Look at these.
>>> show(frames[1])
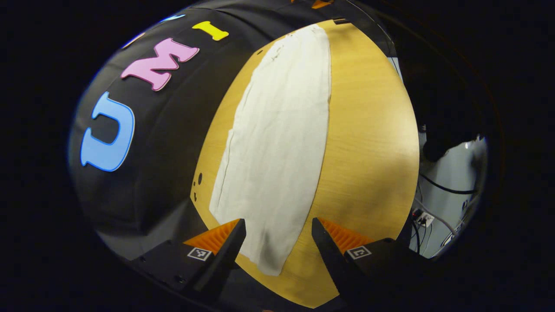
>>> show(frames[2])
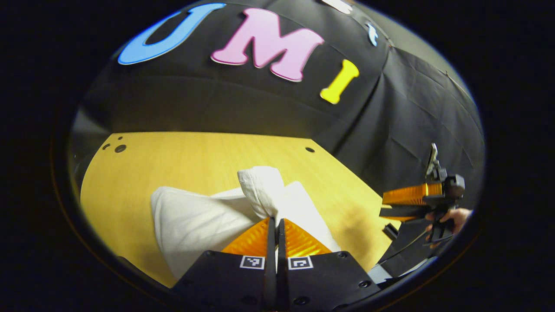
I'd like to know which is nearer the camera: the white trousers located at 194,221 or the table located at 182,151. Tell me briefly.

The white trousers.

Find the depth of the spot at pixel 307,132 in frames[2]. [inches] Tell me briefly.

I'd estimate 29 inches.

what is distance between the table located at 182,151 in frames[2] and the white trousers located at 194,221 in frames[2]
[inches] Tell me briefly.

Estimated: 12 inches.

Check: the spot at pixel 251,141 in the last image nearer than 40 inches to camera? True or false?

true

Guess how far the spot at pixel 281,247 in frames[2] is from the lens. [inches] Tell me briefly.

I'd say 3 inches.

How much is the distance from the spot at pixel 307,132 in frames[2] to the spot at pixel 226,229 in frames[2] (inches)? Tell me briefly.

Somewhere around 27 inches.

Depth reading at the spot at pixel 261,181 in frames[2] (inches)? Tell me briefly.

Looks like 6 inches.

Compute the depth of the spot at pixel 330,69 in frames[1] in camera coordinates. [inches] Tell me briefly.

Estimated at 8 inches.

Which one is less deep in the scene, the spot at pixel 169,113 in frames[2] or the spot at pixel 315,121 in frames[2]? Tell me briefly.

Pretty sure it's the spot at pixel 169,113 in frames[2].

